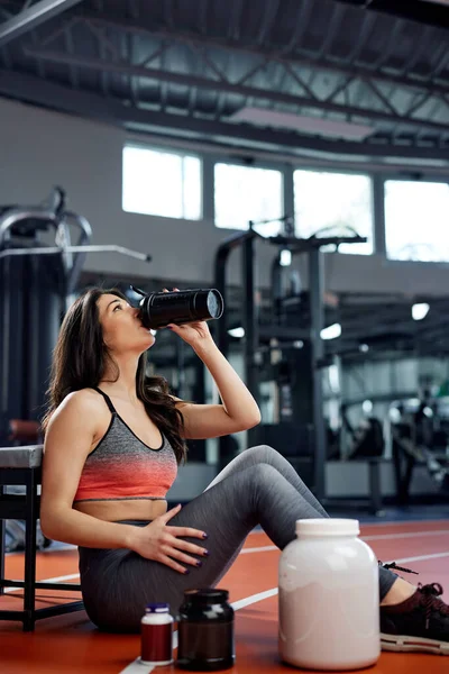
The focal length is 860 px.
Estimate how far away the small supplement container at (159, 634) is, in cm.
190.5
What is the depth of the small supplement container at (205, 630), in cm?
187.9
